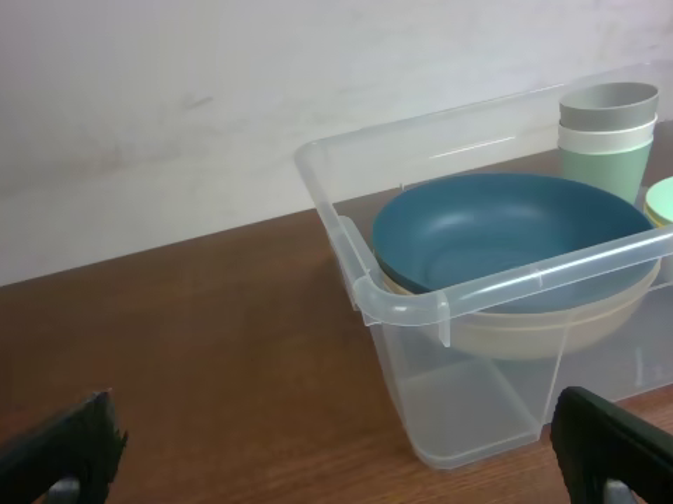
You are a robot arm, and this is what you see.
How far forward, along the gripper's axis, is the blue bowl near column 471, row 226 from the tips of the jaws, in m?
0.316 m
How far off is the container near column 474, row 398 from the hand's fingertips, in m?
0.164 m
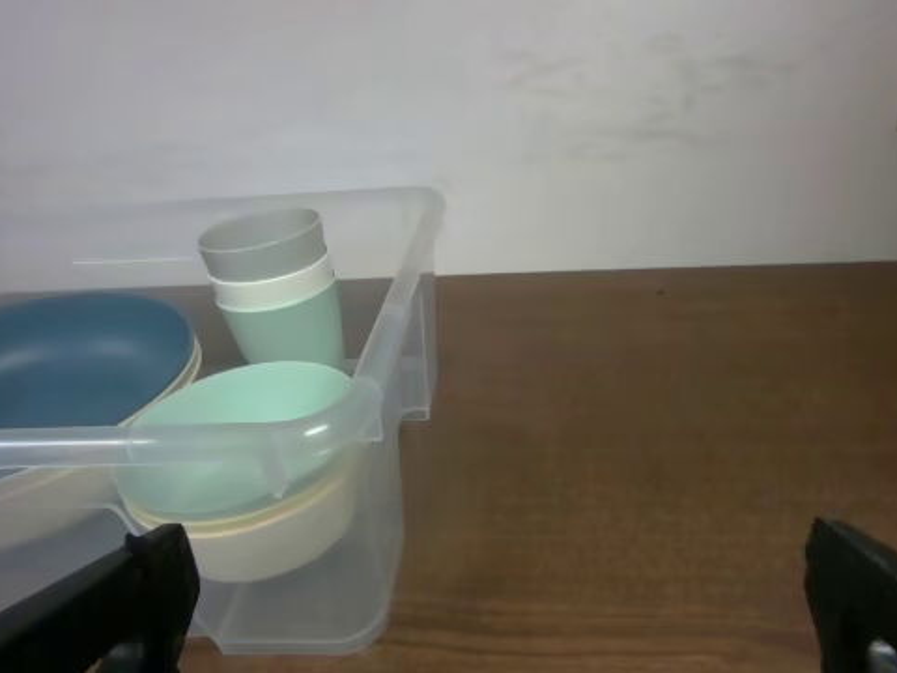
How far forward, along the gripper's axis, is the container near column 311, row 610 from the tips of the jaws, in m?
0.114 m
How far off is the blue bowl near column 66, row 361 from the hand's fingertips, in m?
0.445 m
